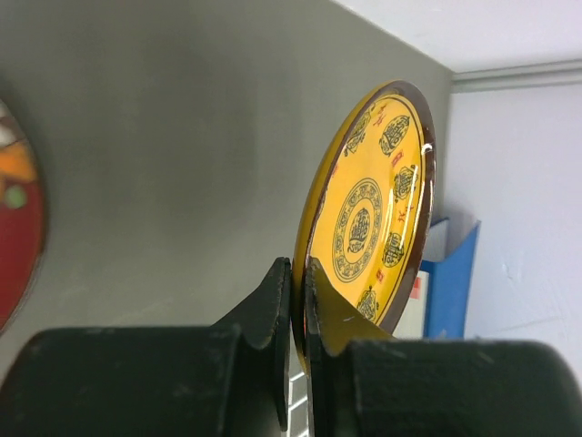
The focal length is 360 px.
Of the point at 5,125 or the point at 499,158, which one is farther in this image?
the point at 499,158

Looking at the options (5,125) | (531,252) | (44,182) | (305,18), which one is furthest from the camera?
(531,252)

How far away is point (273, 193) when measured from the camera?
0.972 ft

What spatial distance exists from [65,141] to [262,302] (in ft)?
0.472

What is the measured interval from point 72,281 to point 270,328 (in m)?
0.155

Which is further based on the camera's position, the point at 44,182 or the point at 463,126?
the point at 463,126

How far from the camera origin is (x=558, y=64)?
546mm

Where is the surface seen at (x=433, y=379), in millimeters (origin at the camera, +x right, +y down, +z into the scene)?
(12, 14, 31)

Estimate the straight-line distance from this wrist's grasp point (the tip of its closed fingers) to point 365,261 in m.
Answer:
0.065

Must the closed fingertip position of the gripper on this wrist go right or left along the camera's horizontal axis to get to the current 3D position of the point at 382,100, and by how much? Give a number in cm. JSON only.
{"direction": "right", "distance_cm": 3.9}

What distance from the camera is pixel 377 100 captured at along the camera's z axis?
6.27 inches

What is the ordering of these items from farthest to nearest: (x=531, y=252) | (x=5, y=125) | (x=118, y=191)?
(x=531, y=252)
(x=118, y=191)
(x=5, y=125)

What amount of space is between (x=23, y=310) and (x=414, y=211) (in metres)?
0.219

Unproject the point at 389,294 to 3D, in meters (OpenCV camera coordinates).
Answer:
(0.059, 0.048, 0.224)

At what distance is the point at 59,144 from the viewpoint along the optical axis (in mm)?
171

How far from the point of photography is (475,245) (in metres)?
0.647

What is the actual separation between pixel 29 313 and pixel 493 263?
696mm

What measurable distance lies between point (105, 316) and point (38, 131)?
103mm

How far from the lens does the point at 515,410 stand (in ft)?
0.095

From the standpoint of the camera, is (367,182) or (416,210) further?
(416,210)

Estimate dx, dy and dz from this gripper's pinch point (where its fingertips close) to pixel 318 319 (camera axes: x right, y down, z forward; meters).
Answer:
(0.004, 0.004, -0.066)

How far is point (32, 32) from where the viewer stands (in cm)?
15.7

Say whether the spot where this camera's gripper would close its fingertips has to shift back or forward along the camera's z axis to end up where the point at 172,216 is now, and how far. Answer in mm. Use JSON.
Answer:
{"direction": "forward", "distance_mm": 76}

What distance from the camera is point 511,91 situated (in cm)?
60.3

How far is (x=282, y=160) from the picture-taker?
0.299m

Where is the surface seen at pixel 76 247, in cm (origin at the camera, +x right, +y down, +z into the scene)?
(-11.4, 1.5, 18.3)

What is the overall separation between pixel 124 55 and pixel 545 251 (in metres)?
0.679
